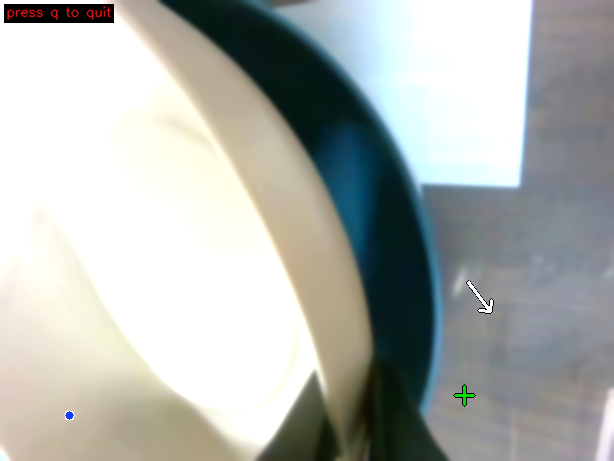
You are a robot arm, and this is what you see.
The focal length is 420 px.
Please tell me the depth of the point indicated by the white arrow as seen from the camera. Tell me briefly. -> Somewhere near 164 millimetres.
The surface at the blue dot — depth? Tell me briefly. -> Looks like 179 millimetres.
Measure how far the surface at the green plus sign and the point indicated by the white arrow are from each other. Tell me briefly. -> approx 43 millimetres
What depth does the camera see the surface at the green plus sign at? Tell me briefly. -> Roughly 180 millimetres from the viewpoint.
